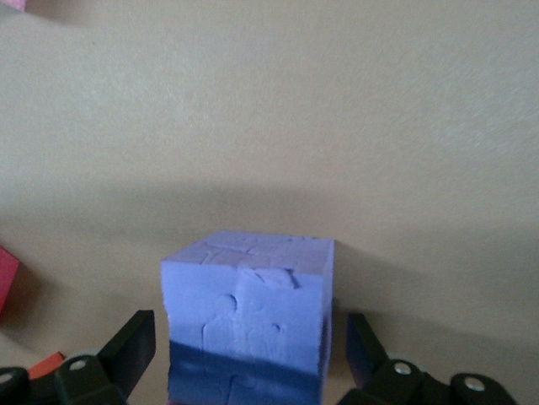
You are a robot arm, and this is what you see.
In the camera's view, should the gripper head right or left to get from the purple block @ 248,294 to the pink block @ 8,261?
Left.
If a crop box centered on the purple block @ 248,294 were slid until it was centered on the pink block @ 8,261, would it slide right or left?
Left.
Suppose a person claims the purple block @ 248,294 is closer to the lens than the pink block @ 8,261. Is that person right or wrong?
Right.
